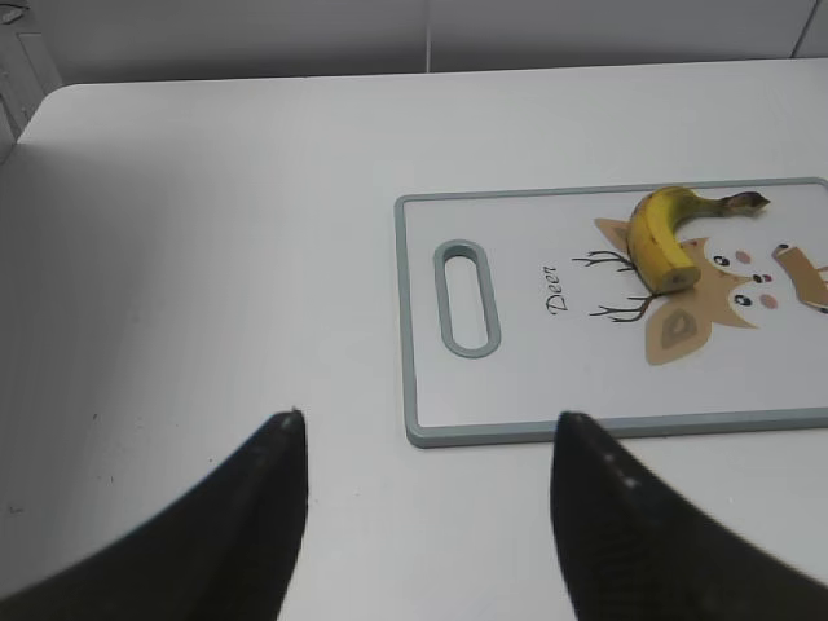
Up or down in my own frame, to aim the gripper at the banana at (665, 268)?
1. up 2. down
2.
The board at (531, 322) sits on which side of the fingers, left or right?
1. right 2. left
1.
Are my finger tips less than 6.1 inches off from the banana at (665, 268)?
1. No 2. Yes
1.
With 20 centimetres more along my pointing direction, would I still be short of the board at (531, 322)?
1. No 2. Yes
2.
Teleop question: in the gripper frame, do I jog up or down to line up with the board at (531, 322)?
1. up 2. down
2.
